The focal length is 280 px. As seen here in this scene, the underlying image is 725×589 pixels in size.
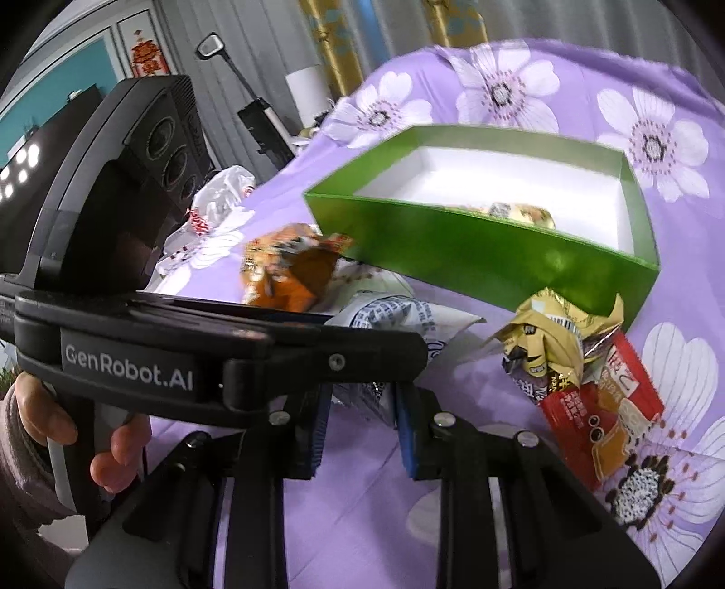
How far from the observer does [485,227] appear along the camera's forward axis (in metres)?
0.139

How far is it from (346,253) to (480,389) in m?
0.170

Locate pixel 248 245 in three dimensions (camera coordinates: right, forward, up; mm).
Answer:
(-126, 284, 56)

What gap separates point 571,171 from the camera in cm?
21.7

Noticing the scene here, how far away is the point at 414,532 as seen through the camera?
3.72 inches

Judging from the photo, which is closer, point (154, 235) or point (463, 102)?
point (154, 235)

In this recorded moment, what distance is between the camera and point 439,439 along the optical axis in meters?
0.069

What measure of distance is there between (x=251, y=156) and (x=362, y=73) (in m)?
1.188

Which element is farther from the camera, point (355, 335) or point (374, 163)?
point (374, 163)

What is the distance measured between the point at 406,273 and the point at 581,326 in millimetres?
141

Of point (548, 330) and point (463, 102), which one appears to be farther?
point (463, 102)

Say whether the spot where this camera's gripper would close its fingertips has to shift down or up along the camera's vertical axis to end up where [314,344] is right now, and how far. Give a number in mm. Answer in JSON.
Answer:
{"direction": "up", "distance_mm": 24}

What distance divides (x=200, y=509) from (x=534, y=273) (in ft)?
0.576

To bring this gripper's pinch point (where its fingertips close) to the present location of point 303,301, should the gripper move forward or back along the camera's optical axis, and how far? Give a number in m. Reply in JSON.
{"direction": "forward", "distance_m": 0.082}

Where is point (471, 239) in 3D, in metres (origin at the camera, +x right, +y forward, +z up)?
(0.063, 0.152, 0.033)

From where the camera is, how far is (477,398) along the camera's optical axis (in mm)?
138

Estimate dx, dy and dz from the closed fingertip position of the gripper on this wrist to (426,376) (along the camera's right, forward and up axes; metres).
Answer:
(0.036, 0.029, -0.011)

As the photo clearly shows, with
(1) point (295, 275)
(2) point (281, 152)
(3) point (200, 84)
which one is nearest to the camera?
(1) point (295, 275)

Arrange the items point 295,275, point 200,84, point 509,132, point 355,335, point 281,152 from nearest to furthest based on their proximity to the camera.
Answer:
1. point 355,335
2. point 295,275
3. point 509,132
4. point 281,152
5. point 200,84

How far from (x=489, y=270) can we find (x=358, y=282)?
0.112m

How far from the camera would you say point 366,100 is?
55.1 cm

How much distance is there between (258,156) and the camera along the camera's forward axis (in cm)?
166.3

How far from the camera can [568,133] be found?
31.5 centimetres

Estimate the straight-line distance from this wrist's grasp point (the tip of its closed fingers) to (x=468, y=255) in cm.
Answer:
9.5

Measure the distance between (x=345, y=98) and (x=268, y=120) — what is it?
72.7cm

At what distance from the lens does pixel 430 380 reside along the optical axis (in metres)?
0.155

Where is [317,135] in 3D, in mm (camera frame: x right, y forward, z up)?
(-109, 567, 375)
